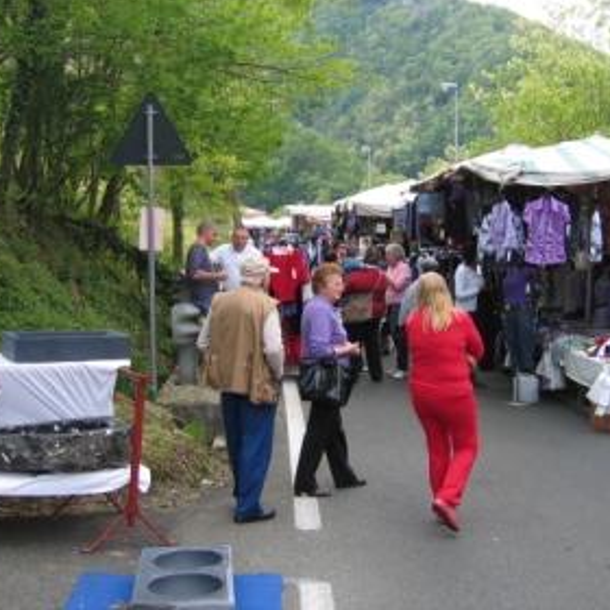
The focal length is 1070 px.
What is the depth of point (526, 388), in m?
12.03
